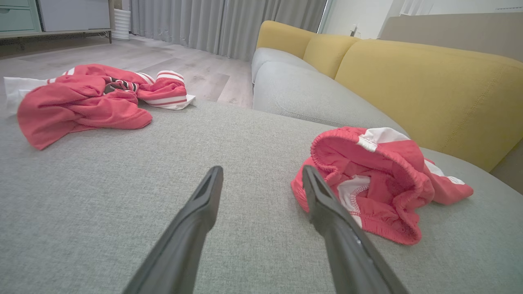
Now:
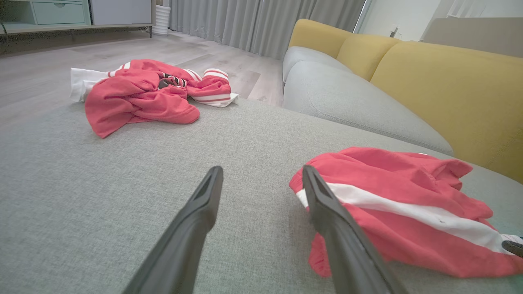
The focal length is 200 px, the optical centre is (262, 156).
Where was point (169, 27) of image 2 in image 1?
[130, 32]
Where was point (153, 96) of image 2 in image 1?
[97, 102]
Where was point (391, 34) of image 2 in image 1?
[351, 33]
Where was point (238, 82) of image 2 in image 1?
[207, 85]
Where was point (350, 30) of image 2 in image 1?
[314, 30]
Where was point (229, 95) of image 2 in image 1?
[184, 97]
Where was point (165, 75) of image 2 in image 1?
[112, 79]
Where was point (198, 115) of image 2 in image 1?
[150, 119]
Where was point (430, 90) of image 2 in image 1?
[388, 84]
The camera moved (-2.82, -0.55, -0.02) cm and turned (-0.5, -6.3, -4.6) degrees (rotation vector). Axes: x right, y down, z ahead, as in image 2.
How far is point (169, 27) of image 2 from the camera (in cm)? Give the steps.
In image 1: (130, 32)
Lens distortion: small
With the camera's turn undone = (130, 32) rotated by (0.5, 6.3, 4.6) degrees = (168, 28)
Shift in x = 168 - 169 = -1 px, too small to triangulate
Estimated depth ≈ 338.0 cm
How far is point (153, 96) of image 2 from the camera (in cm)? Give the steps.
In image 1: (97, 102)
Lens distortion: too large to triangulate
Estimated depth ≈ 26.9 cm
